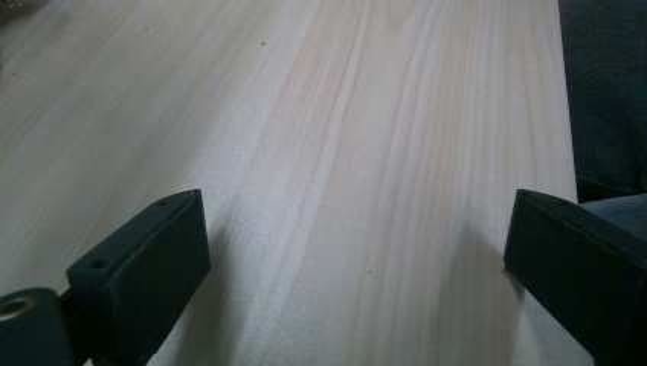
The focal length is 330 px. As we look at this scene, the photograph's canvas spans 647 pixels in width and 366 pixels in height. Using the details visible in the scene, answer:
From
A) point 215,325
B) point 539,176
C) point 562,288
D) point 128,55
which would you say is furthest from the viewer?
point 128,55

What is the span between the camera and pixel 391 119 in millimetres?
123

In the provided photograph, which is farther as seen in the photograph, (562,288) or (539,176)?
(539,176)

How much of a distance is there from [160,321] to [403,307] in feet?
0.204

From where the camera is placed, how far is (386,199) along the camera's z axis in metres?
0.108

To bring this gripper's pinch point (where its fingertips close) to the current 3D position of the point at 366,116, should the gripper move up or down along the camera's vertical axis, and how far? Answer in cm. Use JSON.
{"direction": "up", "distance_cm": 3.1}

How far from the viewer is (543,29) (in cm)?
14.9

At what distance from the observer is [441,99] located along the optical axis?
0.128 m

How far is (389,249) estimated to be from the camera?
0.330 feet

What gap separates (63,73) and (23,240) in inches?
2.78

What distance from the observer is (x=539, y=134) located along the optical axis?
121 mm

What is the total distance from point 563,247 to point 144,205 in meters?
0.114

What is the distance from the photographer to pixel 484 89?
131 mm

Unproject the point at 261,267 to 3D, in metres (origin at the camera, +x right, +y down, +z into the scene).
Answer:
(-0.018, 0.025, 0.098)

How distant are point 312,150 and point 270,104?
0.026 meters

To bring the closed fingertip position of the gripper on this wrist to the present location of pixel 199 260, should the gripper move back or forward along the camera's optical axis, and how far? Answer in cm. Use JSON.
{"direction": "back", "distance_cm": 3.1}

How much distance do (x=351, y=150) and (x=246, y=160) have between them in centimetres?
3.7

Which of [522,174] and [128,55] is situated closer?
[522,174]

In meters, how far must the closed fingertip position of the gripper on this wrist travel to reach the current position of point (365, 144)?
0.022

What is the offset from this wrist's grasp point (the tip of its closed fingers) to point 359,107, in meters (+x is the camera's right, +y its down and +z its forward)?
(0.004, -0.035, 0.014)

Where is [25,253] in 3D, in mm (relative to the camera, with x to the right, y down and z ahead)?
(-89, 21, 98)

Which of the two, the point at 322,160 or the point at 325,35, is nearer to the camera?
the point at 322,160

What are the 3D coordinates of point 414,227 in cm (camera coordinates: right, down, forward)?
(2.9, 1.4, 10.4)

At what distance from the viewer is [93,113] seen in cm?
12.3

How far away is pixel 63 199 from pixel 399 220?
10.9cm

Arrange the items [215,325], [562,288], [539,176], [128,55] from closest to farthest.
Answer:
1. [562,288]
2. [215,325]
3. [539,176]
4. [128,55]

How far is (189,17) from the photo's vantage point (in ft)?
0.489
